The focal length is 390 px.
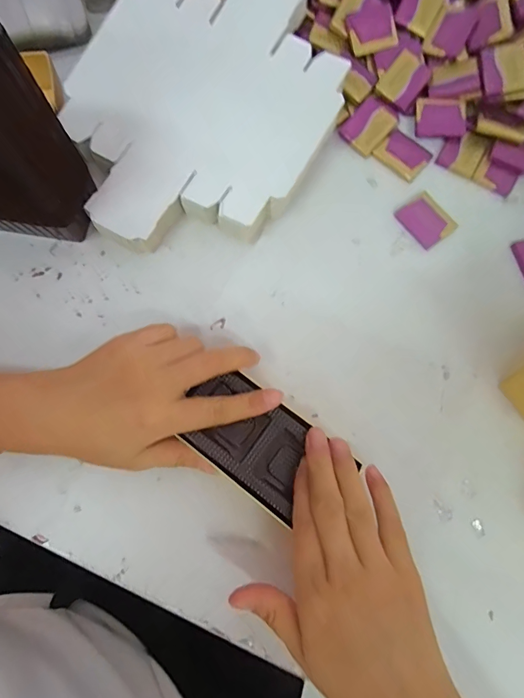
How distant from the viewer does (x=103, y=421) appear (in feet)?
0.748

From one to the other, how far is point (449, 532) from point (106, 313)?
286 mm

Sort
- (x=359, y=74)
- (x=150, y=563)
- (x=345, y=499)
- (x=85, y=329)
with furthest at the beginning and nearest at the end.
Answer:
(x=359, y=74) → (x=85, y=329) → (x=150, y=563) → (x=345, y=499)

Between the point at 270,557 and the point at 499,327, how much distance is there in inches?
9.06

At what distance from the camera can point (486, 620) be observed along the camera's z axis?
0.249m

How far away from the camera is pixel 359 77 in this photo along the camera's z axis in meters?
0.328

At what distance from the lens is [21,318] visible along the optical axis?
29.3cm

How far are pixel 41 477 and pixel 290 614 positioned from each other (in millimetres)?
182

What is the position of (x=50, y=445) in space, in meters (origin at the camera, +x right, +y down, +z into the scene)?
(-0.129, 0.059, 0.239)

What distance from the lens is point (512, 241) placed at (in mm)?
305

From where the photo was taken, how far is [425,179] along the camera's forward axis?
0.318 m

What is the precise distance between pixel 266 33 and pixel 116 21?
117 mm

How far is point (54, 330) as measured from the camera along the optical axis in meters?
0.291

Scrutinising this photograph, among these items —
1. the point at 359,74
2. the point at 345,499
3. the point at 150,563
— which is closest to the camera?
the point at 345,499

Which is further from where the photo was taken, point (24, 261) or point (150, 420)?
point (24, 261)

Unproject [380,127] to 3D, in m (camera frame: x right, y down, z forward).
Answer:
(0.097, -0.181, 0.321)

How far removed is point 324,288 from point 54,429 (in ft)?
0.680

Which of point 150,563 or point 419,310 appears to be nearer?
point 150,563

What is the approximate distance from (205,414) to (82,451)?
0.259 ft

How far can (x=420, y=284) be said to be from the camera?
0.302 meters

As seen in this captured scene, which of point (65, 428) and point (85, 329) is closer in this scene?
point (65, 428)

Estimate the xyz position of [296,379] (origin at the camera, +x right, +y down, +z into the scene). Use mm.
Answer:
(25, 22, 285)

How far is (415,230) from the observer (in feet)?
1.009
